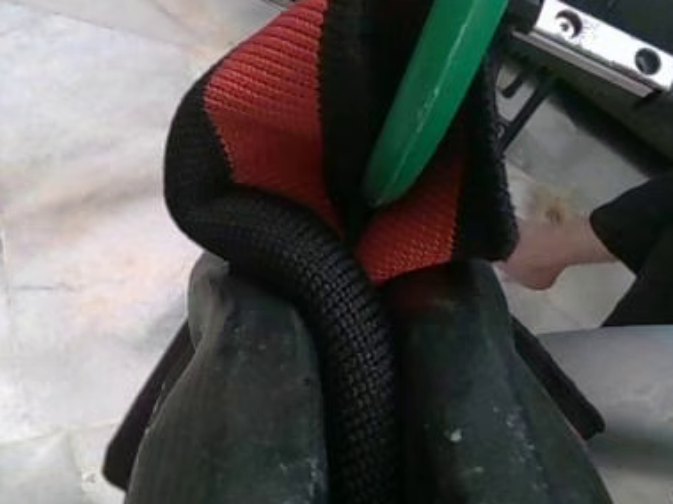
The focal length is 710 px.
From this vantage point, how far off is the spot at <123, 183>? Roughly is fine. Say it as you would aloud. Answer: one hundred centimetres
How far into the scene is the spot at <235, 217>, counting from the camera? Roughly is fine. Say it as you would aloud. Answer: eight centimetres
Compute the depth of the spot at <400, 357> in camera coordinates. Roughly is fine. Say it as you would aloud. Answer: seven centimetres
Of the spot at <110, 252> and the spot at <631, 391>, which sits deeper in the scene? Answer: the spot at <110, 252>
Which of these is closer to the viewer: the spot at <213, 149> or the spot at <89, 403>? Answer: the spot at <213, 149>
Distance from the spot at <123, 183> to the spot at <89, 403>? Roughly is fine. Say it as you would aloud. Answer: thirty-three centimetres
